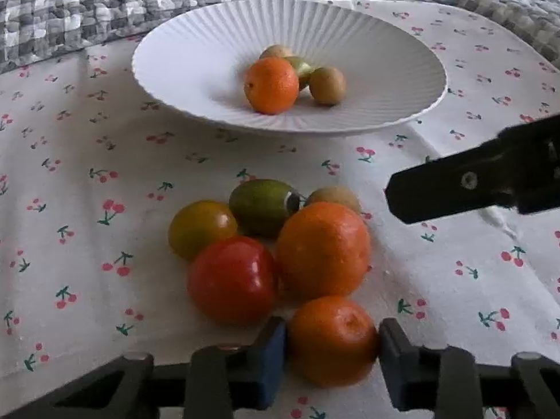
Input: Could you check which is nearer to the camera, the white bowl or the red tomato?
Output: the red tomato
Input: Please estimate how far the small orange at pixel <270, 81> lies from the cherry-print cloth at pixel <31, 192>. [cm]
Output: 15.9 centimeters
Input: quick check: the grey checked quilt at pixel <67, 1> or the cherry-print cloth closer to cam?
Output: the cherry-print cloth
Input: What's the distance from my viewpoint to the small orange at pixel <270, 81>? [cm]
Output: 24.6 centimeters
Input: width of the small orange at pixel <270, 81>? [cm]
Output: 3.4 centimeters
